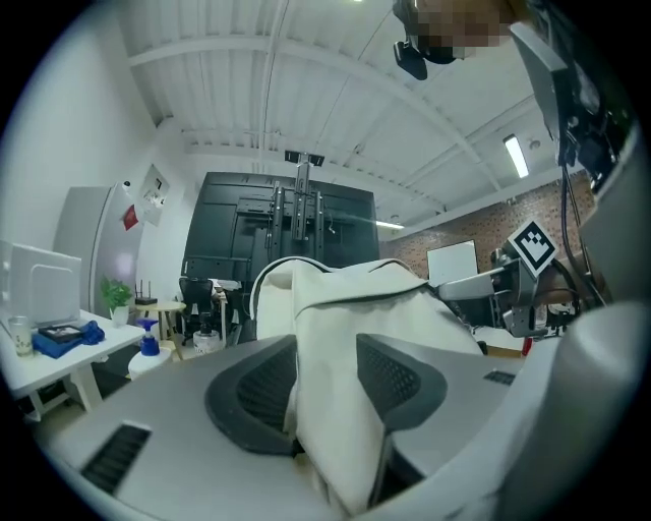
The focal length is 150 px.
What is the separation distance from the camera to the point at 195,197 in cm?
235.5

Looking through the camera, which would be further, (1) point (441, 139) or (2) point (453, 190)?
(2) point (453, 190)

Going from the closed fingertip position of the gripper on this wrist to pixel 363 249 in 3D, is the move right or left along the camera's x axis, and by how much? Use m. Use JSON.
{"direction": "right", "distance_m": 0.244}

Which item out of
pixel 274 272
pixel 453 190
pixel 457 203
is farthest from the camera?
pixel 457 203

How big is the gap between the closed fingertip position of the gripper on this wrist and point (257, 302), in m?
0.12

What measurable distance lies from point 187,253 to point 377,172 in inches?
118.49

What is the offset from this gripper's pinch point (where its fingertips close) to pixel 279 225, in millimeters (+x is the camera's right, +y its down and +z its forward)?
(-230, -214, 613)

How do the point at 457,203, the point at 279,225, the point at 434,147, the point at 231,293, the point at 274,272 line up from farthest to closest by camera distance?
the point at 457,203, the point at 434,147, the point at 231,293, the point at 279,225, the point at 274,272

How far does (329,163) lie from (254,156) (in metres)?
1.20

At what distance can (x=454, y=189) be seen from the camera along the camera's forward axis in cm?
272.7

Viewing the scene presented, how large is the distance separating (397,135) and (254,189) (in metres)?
2.13

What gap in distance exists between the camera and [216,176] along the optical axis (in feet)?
2.72

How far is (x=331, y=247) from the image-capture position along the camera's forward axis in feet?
2.98

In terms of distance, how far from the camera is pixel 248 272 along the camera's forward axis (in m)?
0.75

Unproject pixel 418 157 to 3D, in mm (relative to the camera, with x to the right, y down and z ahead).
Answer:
(1552, -1678, 2043)

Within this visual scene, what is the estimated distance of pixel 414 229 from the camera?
14.165ft

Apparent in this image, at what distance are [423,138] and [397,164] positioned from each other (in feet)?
2.15

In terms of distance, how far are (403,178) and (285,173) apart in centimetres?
228.3

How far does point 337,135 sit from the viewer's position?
71.15 inches

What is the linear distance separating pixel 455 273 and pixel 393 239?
255.2 centimetres

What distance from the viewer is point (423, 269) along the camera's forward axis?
13.246ft

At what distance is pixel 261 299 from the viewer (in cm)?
19.2

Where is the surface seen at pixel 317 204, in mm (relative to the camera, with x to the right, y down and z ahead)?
(-38, -293, 800)

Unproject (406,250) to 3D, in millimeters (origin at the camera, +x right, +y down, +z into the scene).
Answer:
(2643, -242, 4640)

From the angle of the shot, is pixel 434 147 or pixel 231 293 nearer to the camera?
pixel 231 293

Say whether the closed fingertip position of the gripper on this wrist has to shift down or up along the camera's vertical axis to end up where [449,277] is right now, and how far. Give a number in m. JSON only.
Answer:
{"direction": "down", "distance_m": 0.374}
